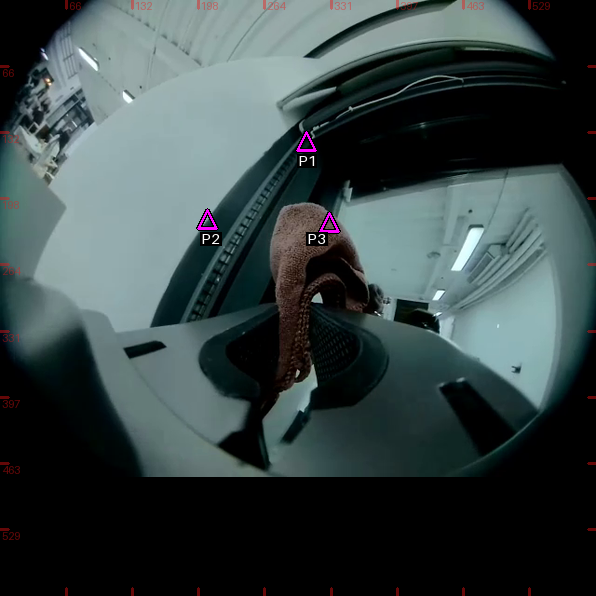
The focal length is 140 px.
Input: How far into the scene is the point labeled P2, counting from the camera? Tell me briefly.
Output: Depth: 0.194 m.
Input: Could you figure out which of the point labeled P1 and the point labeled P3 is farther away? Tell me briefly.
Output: The point labeled P1, I'd say.
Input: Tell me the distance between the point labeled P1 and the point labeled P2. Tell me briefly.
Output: Roughly 0.282 m.
